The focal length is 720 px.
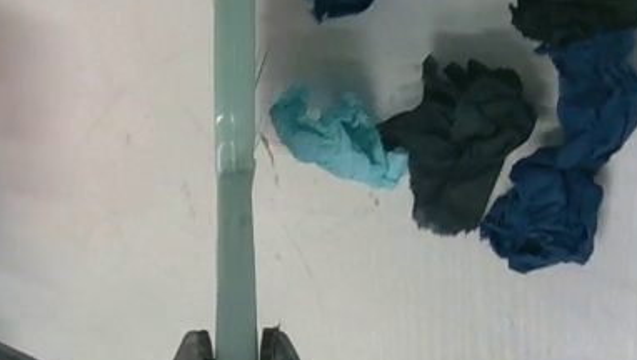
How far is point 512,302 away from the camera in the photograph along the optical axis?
0.964ft

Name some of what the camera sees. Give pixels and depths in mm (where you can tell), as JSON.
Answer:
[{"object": "scraps", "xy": [474, 135], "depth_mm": 252}, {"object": "brush", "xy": [235, 169]}]

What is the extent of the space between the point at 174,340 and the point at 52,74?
180 mm

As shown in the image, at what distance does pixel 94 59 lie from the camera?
367mm

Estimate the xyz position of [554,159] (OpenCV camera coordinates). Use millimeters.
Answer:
(75, -6, 240)

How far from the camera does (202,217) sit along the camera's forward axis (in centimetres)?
37.7

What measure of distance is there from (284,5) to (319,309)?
0.15 m

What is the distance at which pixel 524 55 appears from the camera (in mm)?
248

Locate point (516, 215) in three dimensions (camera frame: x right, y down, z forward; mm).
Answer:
(67, 13, 254)

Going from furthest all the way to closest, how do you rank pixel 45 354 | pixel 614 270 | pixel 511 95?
pixel 45 354
pixel 614 270
pixel 511 95

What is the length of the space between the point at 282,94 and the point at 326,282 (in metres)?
0.10

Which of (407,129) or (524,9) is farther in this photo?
(407,129)

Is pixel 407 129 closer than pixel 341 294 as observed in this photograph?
Yes

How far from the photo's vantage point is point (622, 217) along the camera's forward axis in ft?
0.83

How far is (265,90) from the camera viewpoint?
1.030 feet

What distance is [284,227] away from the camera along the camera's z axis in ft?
1.14

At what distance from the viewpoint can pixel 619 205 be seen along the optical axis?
0.831ft

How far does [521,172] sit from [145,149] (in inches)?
8.21
